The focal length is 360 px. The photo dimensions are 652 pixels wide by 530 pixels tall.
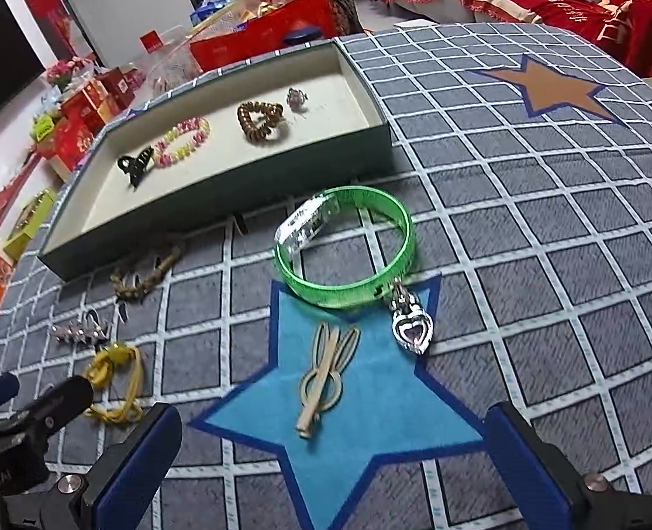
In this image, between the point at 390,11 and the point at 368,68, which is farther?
the point at 390,11

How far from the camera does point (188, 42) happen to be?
0.639m

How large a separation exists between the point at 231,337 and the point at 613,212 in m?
0.239

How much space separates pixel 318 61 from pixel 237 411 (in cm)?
34.6

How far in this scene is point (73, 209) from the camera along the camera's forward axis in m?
0.287

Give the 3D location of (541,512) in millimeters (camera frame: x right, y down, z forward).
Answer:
(52, 57, 59)

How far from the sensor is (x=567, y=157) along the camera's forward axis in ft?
0.672

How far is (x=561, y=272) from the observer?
0.511 feet

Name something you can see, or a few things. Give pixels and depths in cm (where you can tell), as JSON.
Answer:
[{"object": "green bangle", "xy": [347, 255]}, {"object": "blue star", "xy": [341, 431], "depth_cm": 13.7}, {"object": "thin wooden hairpin", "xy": [323, 384], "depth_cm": 14.9}, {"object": "silver heart pendant", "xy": [411, 328], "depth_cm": 15.5}]

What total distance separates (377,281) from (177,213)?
0.472 ft

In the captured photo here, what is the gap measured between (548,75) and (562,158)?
16.0cm

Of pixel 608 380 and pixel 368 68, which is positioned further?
pixel 368 68

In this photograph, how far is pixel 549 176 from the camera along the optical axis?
0.645 feet

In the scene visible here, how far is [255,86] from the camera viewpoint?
1.162ft

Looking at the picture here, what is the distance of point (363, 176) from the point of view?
0.752 feet

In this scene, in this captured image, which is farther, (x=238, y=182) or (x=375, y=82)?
(x=375, y=82)

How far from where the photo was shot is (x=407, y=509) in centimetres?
11.1

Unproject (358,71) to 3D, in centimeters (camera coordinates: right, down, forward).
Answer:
(2.5, -16.0, 26.5)
